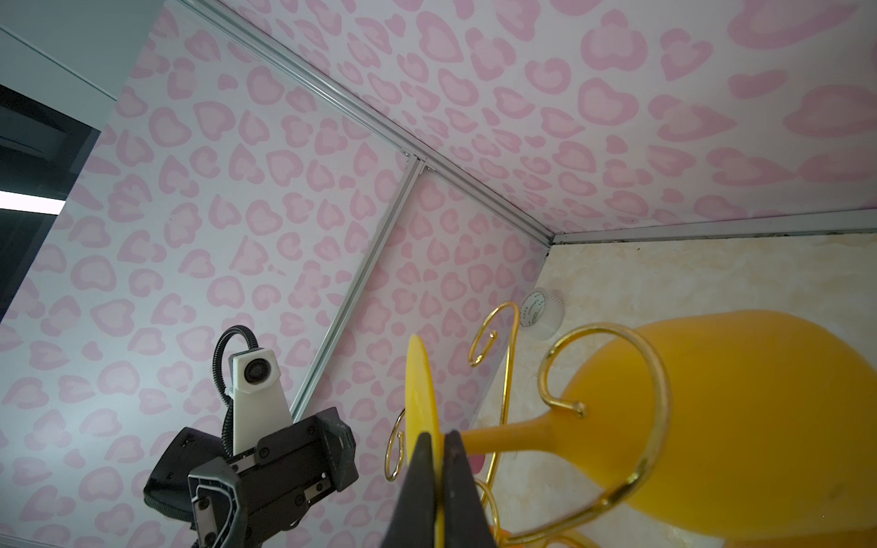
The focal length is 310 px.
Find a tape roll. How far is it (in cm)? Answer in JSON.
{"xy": [543, 299], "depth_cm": 69.0}
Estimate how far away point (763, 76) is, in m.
0.27
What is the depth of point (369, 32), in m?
0.48
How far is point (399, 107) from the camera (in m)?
0.62
